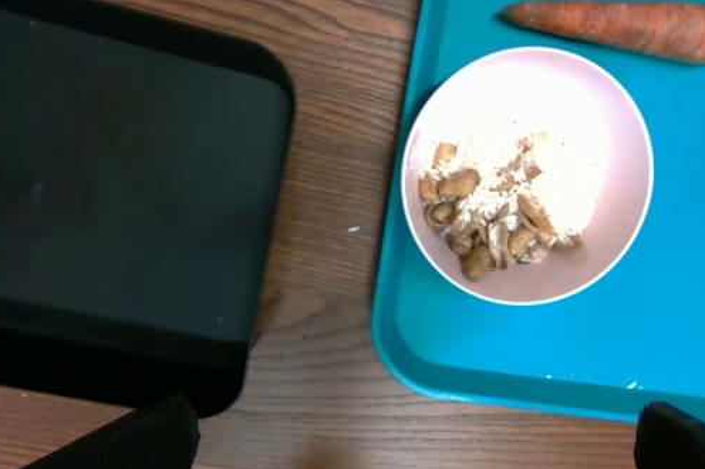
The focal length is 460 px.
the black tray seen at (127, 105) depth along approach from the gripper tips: 18 cm.
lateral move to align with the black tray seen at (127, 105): Left by 15 cm.
